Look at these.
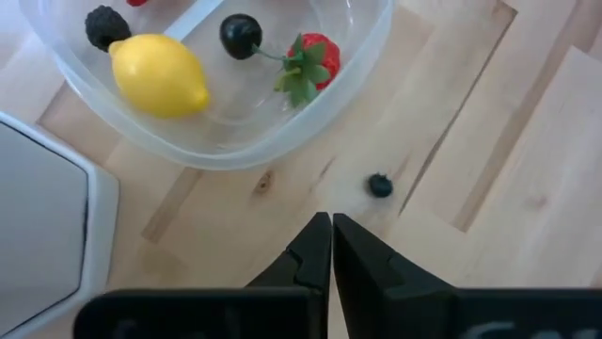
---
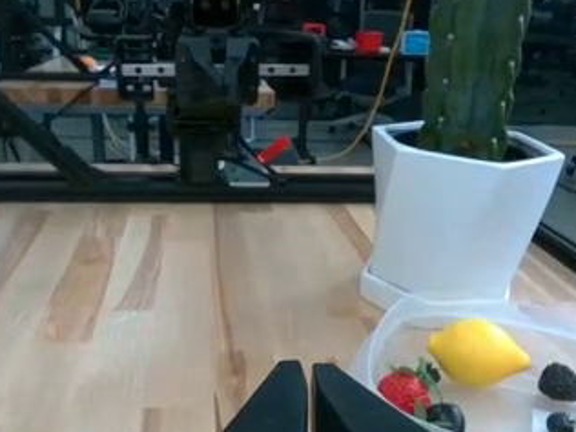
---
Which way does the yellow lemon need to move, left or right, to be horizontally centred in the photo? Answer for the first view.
right

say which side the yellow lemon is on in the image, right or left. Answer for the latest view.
right

